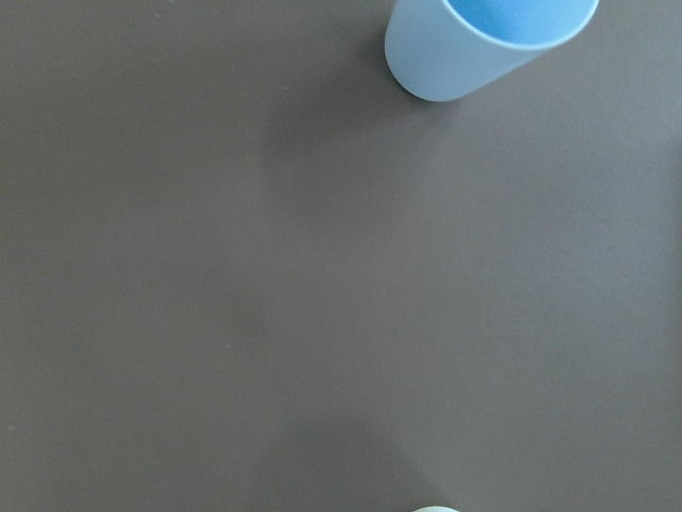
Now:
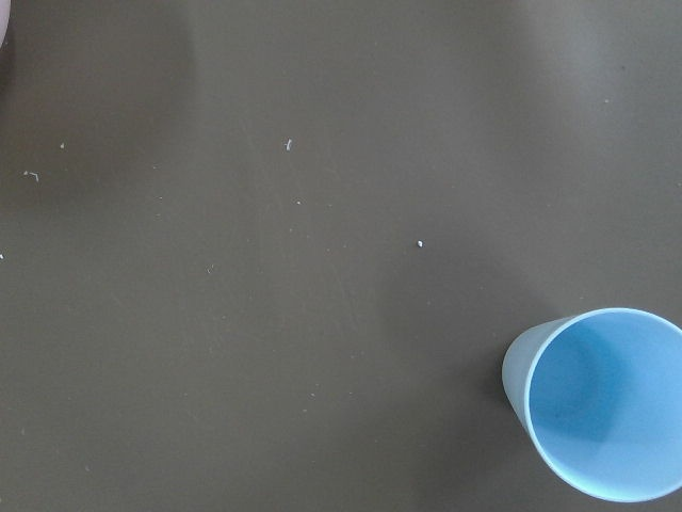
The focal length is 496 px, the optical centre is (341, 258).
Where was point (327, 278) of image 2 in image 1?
out of view
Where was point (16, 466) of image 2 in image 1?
out of view
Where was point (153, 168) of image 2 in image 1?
out of view
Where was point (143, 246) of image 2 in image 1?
out of view
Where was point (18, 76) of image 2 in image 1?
out of view
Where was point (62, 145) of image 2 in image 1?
out of view
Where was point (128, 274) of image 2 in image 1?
out of view
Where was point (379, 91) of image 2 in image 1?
out of view
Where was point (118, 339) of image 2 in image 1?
out of view
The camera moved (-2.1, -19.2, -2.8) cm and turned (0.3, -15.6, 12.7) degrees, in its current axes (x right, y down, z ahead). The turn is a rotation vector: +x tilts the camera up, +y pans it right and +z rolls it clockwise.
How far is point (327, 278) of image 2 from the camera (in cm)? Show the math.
In image 1: out of view, so can't triangulate
Depth: about 29.7 cm
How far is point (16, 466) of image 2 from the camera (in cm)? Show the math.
In image 1: out of view, so can't triangulate
Depth: about 30.3 cm
